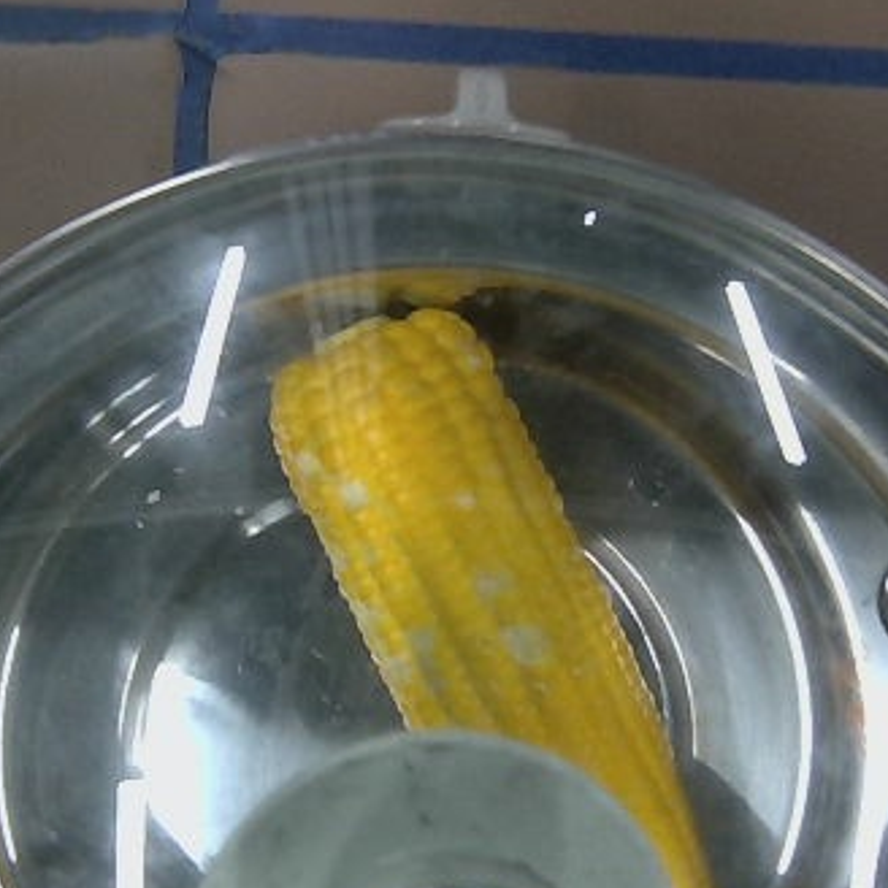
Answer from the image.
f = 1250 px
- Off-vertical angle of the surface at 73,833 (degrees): 46°
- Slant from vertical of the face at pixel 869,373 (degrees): 57°
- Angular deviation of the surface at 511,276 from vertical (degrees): 21°
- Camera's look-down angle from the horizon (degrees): 86°
